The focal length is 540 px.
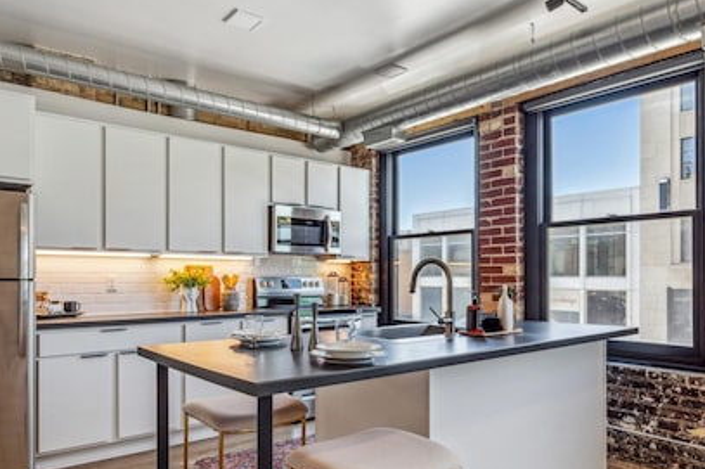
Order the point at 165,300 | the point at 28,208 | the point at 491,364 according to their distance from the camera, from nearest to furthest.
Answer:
the point at 491,364, the point at 28,208, the point at 165,300

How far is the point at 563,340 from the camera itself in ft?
8.62

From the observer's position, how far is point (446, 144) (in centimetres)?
514

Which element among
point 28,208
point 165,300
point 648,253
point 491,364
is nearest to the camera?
point 491,364

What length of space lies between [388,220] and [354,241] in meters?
0.44

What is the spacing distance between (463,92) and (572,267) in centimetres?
151

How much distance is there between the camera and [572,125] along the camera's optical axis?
4225 millimetres

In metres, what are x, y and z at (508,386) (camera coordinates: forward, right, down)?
(2.66, 0.75, 0.75)

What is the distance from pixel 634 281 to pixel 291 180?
2.89 meters

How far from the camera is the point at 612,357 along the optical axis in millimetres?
3747

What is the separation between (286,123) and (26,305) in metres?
2.53

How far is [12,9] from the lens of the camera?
3.21 metres

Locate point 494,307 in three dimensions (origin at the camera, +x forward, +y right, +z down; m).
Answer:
(4.38, 1.12, 0.59)

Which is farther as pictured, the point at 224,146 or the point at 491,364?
the point at 224,146

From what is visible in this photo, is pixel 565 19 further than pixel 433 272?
No

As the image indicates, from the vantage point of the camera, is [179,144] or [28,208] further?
[179,144]

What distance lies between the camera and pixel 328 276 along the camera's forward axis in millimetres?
5725

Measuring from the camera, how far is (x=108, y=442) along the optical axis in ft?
11.6

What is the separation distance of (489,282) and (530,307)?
14.6 inches

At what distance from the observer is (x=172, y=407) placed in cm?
386

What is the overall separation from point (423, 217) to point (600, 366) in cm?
237

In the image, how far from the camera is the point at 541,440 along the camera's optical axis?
2817 millimetres

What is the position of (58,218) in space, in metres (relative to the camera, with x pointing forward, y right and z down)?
(3.68, -2.05, -0.11)
